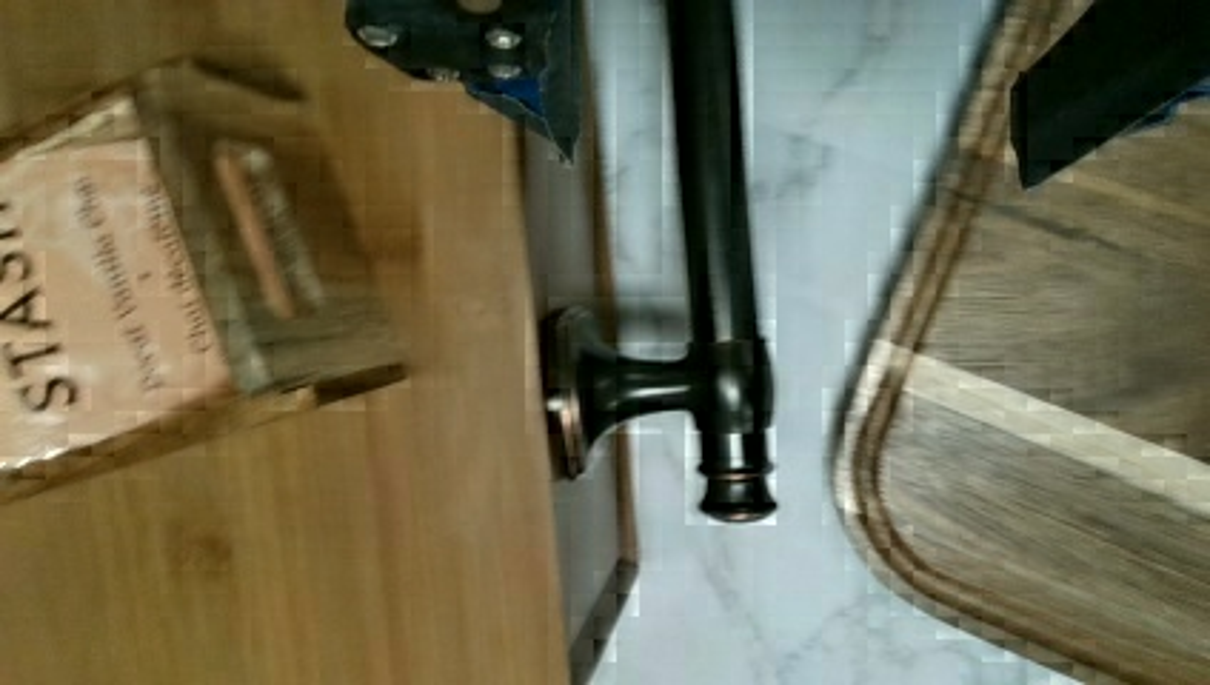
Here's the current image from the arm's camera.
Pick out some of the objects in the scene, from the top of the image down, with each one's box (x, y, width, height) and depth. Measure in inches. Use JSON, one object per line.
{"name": "wooden cutting board", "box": [833, 0, 377, 682], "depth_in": 12.3}
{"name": "wooden cutting board", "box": [0, 0, 568, 685], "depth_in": 9.3}
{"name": "cardboard tea box", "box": [0, 60, 402, 442], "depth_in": 6.7}

